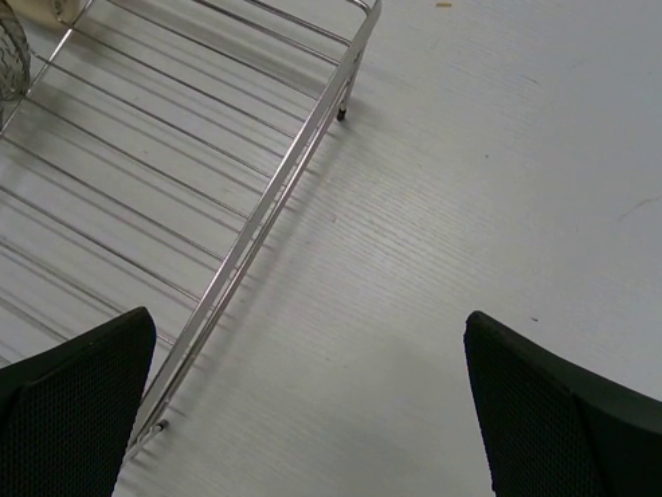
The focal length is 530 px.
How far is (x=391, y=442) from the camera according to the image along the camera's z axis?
12.64 inches

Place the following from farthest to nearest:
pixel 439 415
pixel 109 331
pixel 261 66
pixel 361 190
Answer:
pixel 261 66
pixel 361 190
pixel 439 415
pixel 109 331

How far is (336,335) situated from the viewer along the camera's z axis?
0.338m

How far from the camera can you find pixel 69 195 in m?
0.372

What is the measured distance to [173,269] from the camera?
0.355 meters

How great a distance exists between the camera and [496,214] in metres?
0.347

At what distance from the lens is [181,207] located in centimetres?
36.4

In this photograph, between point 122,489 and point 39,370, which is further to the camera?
point 122,489

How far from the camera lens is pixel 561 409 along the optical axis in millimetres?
88

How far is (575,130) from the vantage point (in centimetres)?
35.6

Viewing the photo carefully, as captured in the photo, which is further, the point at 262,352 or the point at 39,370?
the point at 262,352

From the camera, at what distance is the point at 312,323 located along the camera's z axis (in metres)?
0.340

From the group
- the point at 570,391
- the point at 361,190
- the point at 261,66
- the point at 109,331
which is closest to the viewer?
the point at 570,391

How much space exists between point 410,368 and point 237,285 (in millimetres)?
123

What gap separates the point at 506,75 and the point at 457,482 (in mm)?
271

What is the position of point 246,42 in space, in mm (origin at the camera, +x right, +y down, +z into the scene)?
(-62, -151, 388)

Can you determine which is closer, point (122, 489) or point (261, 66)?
point (122, 489)

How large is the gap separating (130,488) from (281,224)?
0.194 metres

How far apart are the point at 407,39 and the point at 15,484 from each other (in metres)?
0.365

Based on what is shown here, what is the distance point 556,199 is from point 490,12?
0.144 m

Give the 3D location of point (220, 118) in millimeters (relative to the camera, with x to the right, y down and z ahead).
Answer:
(-78, -92, 376)

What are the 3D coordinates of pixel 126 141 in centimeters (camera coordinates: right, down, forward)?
(-14.6, -7.6, 37.8)

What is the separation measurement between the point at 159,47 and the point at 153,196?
0.115 m
